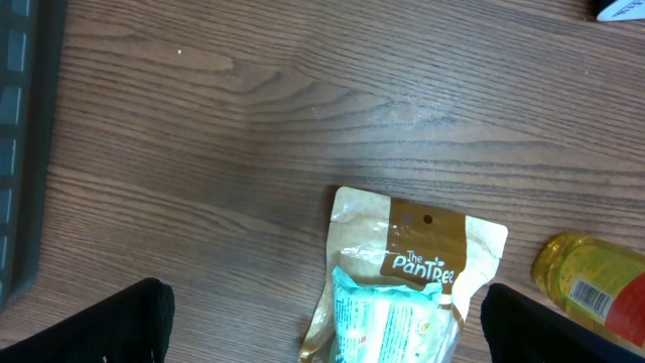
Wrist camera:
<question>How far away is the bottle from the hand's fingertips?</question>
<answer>23.6 centimetres</answer>
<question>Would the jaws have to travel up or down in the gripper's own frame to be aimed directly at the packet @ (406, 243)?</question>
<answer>down</answer>
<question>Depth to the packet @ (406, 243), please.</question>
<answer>24.4 centimetres</answer>
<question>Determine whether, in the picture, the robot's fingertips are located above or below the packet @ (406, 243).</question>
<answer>below</answer>
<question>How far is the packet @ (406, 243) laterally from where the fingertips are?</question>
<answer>6.3 centimetres to the right</answer>
